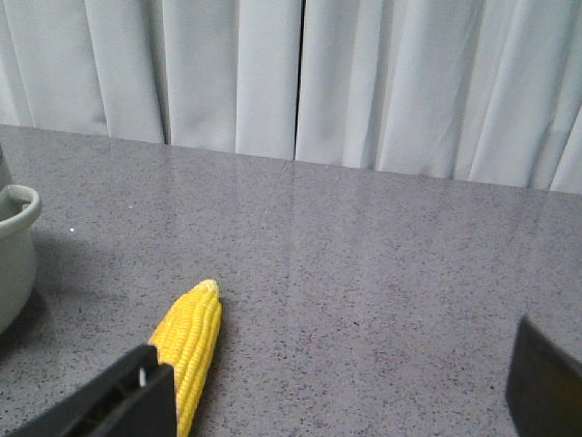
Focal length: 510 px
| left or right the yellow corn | Left. |
